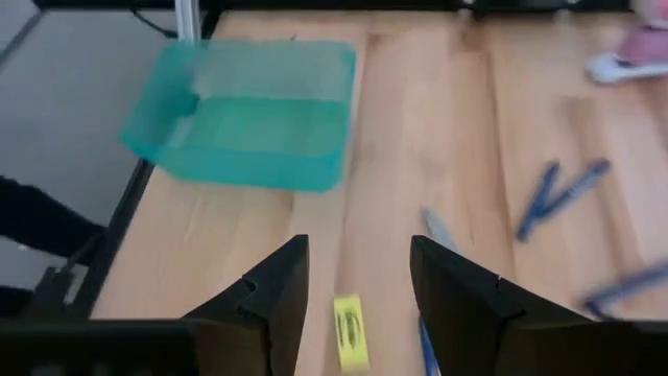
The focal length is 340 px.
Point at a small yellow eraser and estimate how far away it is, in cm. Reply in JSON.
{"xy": [350, 331], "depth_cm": 24.9}
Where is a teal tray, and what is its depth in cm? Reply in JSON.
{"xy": [252, 116], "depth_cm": 35.6}
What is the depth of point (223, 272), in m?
0.28
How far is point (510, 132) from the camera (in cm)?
32.2
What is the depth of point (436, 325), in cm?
8.7
